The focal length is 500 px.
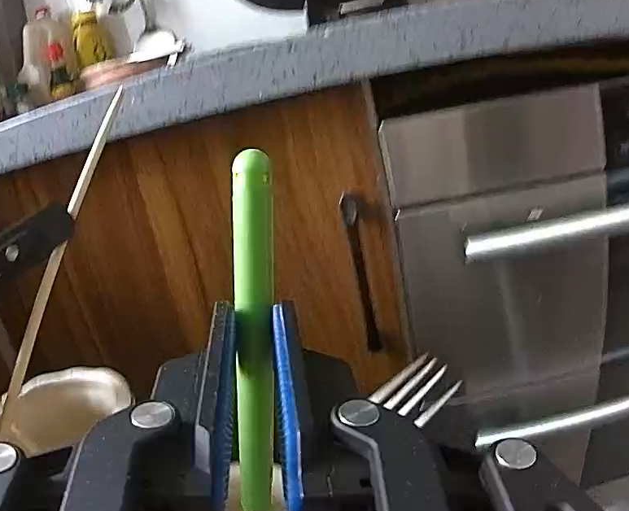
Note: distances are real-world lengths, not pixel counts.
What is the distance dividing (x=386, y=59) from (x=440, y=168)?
105 millimetres

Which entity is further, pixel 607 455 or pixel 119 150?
pixel 607 455

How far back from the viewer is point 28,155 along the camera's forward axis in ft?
1.344

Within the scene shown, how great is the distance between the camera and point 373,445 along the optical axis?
0.077m

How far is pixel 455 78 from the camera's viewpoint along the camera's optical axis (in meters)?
0.409

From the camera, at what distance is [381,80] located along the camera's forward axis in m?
0.410

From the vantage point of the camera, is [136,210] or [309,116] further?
[136,210]

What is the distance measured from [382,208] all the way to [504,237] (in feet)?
0.352

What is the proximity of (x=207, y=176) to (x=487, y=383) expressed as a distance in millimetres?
343

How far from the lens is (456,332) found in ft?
1.516

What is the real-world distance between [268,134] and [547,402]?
0.401 m

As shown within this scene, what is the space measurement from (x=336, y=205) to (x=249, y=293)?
31.6cm

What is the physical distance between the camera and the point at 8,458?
0.212 ft

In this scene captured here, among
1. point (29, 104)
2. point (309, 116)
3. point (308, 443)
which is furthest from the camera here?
point (29, 104)

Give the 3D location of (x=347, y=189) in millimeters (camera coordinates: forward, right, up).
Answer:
(422, 28, 55)

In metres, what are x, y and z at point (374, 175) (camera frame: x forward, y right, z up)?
(0.415, 0.051, 0.066)

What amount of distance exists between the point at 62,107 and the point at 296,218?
0.234m

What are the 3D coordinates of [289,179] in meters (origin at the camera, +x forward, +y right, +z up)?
(0.423, -0.021, 0.065)

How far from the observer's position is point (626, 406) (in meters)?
0.435

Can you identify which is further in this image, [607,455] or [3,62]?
[3,62]

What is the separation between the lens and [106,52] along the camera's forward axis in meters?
0.892

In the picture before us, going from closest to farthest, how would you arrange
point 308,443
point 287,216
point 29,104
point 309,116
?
1. point 308,443
2. point 309,116
3. point 287,216
4. point 29,104

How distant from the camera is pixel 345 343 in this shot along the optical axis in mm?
478
